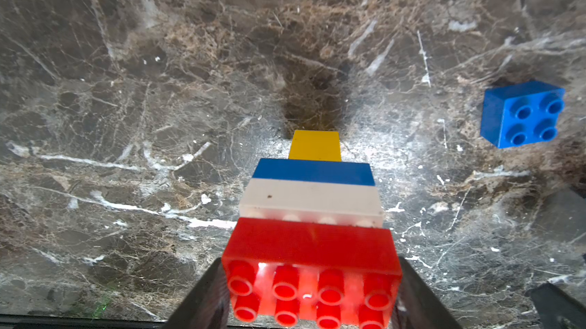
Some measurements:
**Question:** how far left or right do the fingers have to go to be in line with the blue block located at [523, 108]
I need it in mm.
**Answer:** Right: 125 millimeters

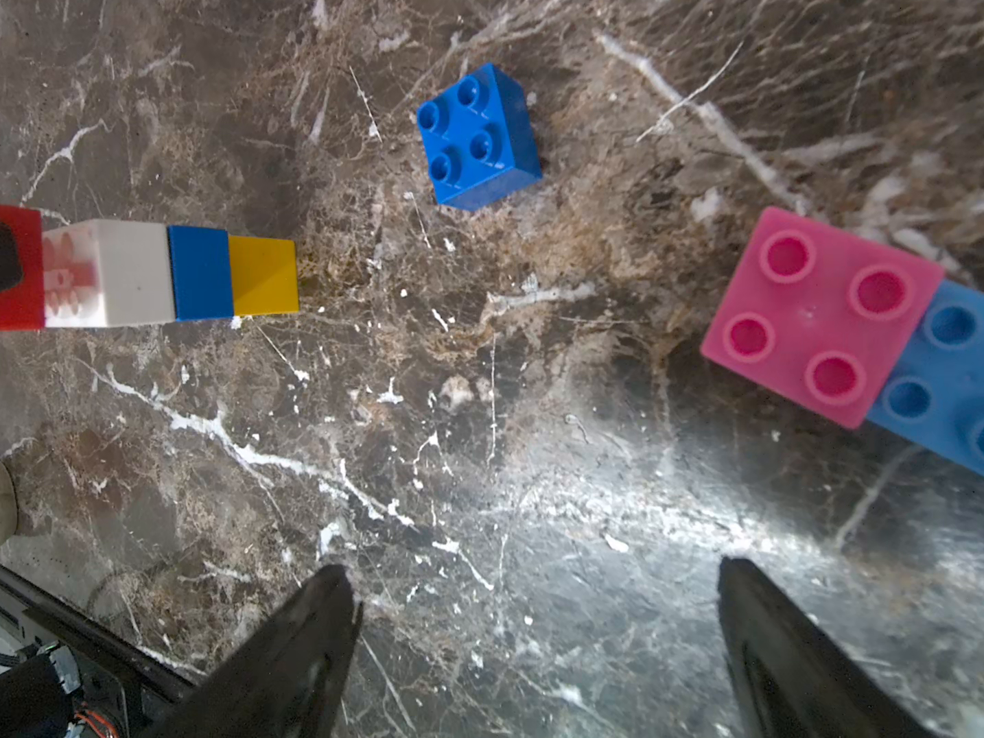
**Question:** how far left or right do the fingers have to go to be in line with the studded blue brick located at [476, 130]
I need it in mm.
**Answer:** Left: 19 millimeters

